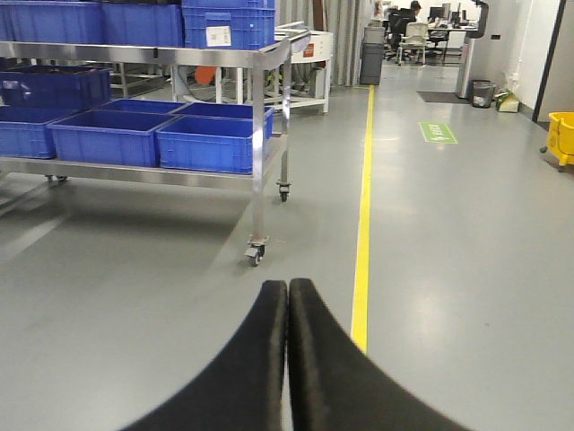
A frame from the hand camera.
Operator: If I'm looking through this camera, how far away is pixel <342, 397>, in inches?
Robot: Approximately 2.6 in.
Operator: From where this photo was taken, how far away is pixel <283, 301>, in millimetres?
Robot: Approximately 102 mm.
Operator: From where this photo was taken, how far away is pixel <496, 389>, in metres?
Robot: Approximately 1.347 m.
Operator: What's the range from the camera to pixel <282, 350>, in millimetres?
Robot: Approximately 87 mm.
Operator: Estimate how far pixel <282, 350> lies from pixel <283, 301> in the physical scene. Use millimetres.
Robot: Approximately 16 mm.
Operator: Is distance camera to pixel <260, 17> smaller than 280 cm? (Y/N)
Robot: Y.
